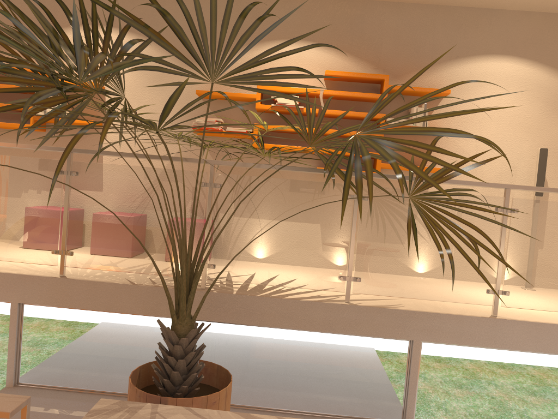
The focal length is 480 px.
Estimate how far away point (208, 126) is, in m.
4.55
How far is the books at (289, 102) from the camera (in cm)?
453.5
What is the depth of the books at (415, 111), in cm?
451.1
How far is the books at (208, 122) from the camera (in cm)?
456.9
